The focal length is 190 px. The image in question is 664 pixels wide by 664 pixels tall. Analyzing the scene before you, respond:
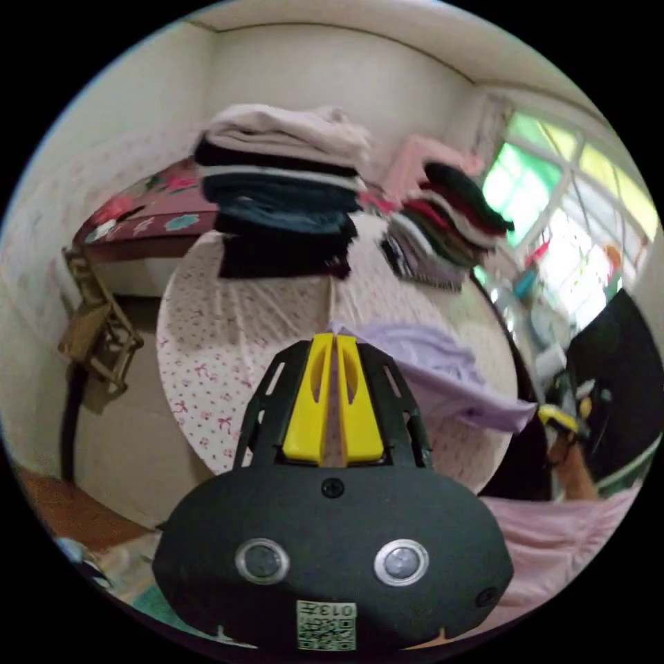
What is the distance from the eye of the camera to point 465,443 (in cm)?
41.7

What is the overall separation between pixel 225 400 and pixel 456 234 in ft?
2.841

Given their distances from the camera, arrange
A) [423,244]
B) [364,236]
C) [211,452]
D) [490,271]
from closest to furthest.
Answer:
[211,452]
[423,244]
[364,236]
[490,271]

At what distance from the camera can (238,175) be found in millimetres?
297

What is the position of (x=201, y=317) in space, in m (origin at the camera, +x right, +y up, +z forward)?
(-0.334, 0.046, 0.419)

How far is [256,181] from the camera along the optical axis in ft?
1.053

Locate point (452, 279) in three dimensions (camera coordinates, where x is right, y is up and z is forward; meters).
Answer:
(0.541, 0.263, 0.777)

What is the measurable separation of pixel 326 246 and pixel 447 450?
0.648m

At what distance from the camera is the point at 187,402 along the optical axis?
0.310m

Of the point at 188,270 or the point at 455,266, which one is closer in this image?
the point at 188,270

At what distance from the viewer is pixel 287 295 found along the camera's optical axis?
53.0 centimetres

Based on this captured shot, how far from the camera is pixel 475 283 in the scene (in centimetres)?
99.6

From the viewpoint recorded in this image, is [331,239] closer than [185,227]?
Yes

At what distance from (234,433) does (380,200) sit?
2265mm

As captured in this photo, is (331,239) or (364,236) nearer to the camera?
(331,239)

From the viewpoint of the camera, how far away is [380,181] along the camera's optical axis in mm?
2267

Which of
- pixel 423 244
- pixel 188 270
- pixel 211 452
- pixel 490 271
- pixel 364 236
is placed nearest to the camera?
pixel 211 452

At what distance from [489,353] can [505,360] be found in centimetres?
13.9

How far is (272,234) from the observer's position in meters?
0.445

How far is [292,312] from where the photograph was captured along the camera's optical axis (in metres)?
0.502

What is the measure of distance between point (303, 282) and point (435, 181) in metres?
0.681

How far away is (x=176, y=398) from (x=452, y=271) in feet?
3.407

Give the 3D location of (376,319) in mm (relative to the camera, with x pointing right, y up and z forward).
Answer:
(124, 49, 571)
